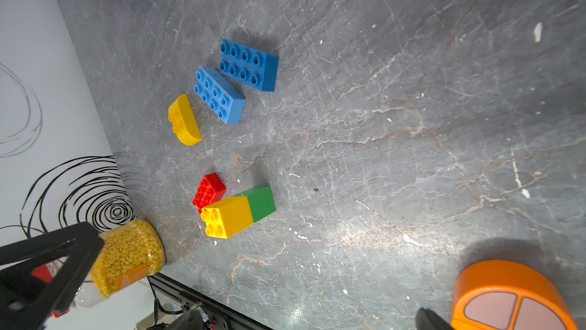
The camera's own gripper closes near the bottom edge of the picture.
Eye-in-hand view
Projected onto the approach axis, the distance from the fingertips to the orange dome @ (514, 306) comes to 4 centimeters.
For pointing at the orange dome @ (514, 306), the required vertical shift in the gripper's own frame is down.
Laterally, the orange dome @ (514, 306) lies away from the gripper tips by 13 centimeters right.
